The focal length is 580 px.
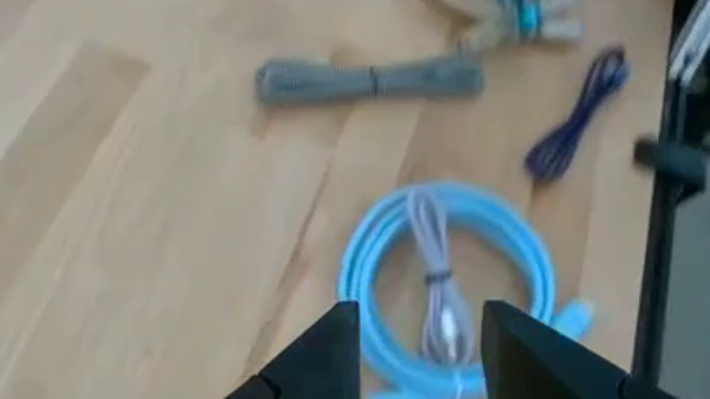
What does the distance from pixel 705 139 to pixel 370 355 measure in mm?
550

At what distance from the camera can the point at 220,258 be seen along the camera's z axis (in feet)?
1.166

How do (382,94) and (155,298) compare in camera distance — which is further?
(382,94)

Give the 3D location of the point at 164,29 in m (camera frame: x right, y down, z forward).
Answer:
(-0.138, -0.123, 0.423)

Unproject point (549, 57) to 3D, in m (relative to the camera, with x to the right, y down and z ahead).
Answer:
(0.160, -0.116, 0.473)

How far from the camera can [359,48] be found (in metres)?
0.445

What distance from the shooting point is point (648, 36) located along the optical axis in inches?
19.82

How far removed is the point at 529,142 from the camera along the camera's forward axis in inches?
16.99

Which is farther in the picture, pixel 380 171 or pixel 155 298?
pixel 380 171

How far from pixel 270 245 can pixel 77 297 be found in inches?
4.55

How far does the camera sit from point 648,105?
0.468m

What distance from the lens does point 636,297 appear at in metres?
0.390

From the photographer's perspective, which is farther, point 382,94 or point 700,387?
point 700,387

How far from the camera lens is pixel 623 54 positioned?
48.0 centimetres

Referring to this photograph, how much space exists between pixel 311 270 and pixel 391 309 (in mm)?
56

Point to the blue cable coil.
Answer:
(359, 279)

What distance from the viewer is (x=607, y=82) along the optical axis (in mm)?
461

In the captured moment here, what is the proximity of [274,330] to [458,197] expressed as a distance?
14.5cm
